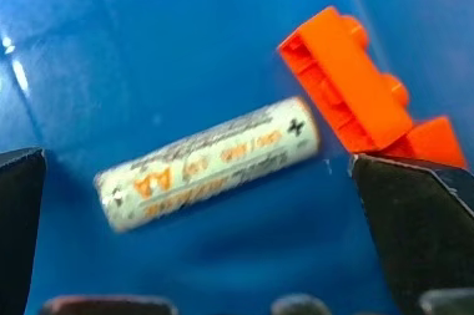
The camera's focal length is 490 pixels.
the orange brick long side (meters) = 0.029
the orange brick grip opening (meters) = 0.014
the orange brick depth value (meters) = 0.096
